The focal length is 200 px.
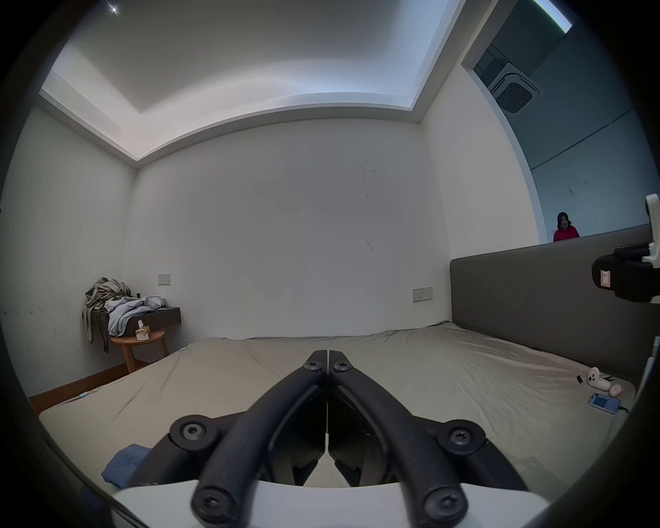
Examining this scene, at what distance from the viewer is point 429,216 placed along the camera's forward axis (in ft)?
4.651

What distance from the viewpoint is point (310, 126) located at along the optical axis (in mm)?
1466

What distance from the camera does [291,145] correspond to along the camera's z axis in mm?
1449

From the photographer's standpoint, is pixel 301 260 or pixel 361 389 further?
pixel 301 260

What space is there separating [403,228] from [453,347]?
91.0 cm

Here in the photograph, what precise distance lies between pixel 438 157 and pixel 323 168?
0.998m

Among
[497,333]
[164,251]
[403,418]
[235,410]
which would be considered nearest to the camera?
[403,418]

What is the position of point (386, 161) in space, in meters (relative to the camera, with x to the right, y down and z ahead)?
(0.469, -0.864, 1.446)

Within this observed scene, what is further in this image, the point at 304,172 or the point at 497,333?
the point at 304,172

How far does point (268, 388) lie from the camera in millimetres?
675

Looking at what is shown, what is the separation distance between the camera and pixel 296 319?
53.47 inches

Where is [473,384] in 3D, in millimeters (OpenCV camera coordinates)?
(540, 448, 514)

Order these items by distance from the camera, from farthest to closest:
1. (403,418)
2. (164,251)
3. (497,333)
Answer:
(164,251) → (497,333) → (403,418)

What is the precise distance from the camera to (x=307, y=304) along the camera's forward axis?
1366 mm

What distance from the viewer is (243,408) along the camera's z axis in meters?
0.523

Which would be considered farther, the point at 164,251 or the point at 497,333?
the point at 164,251

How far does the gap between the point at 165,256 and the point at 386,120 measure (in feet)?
7.901

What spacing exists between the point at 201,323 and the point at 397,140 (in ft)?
7.563

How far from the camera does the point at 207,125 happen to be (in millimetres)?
1308

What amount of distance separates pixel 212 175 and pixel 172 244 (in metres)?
0.712

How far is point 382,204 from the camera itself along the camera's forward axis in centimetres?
142.0

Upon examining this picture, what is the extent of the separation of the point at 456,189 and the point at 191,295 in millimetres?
2264

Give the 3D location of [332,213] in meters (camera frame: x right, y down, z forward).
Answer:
(0.017, -0.383, 1.411)
